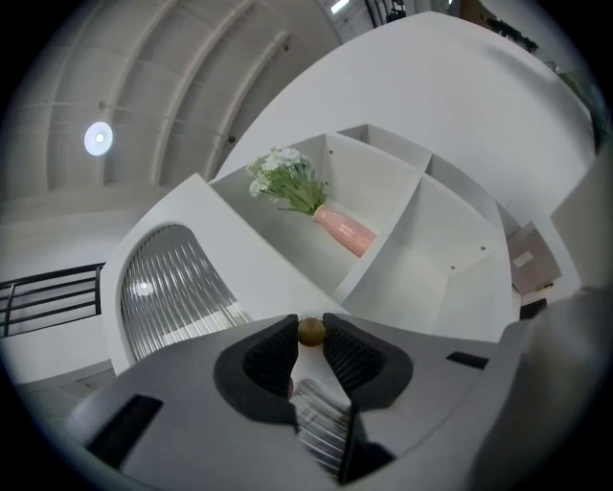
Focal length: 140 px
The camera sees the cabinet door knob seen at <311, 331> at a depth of 100 millimeters.
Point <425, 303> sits 357 millimeters from the camera.
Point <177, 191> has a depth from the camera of 200 millimeters.
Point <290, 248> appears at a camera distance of 463 millimeters.
